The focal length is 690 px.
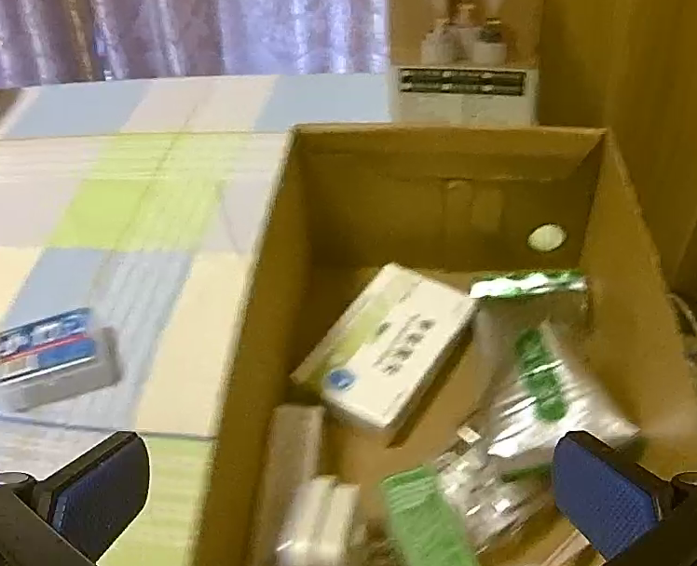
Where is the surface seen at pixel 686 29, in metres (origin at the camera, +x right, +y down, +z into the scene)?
(0.367, -0.274, 0.661)

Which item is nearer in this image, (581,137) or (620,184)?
(620,184)

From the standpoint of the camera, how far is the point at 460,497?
1.166ft

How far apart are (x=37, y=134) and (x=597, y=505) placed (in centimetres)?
72.5

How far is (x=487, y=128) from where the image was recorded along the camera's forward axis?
43.1cm

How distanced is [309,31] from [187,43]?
0.30m

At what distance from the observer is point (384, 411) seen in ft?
1.34

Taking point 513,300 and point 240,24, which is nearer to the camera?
point 513,300

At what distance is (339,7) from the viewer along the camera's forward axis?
1.53 m

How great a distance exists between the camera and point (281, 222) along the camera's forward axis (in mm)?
410

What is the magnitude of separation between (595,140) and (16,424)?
43.5 centimetres

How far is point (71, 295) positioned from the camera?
527mm

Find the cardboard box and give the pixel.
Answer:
[253,317]

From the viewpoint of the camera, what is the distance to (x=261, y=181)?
0.61m

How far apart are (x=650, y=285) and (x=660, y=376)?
0.157 feet

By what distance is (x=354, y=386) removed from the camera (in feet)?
1.38

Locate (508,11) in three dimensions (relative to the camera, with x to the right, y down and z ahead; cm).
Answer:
(12.7, -21.5, 51.8)

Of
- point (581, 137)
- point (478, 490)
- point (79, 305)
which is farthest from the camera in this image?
point (79, 305)
